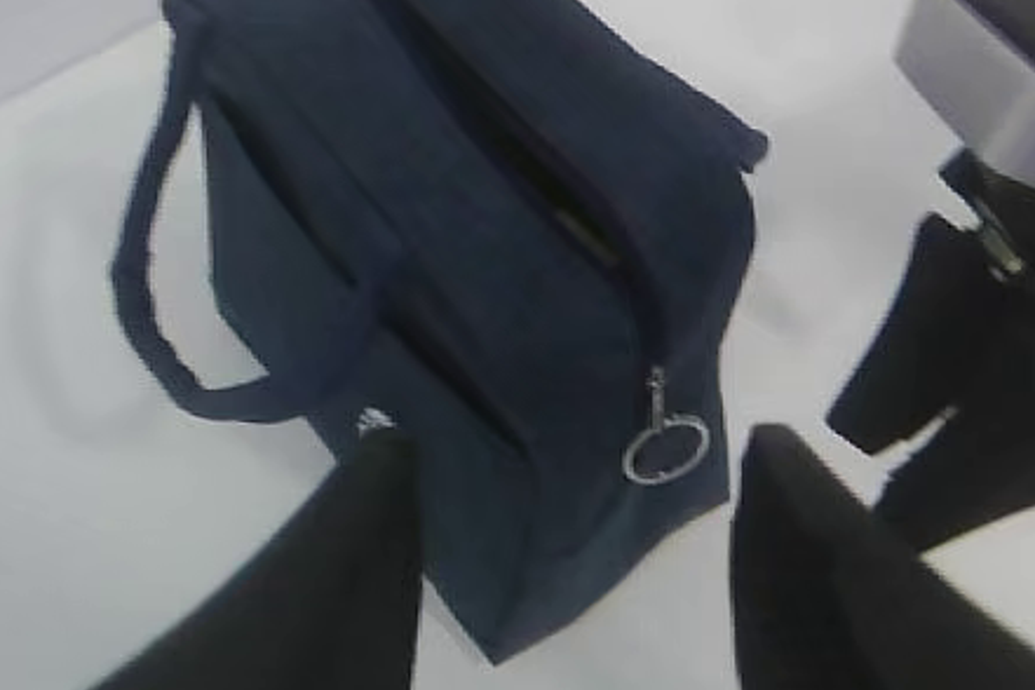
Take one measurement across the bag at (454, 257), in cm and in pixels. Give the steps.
Actual size ≈ 24.8 cm
Opposite edges: (171, 26), (726, 478)
Size in the image = √((726 − 171)² + (478 − 26)²) = 716 px
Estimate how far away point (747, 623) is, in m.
0.11
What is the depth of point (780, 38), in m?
0.64
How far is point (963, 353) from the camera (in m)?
0.32
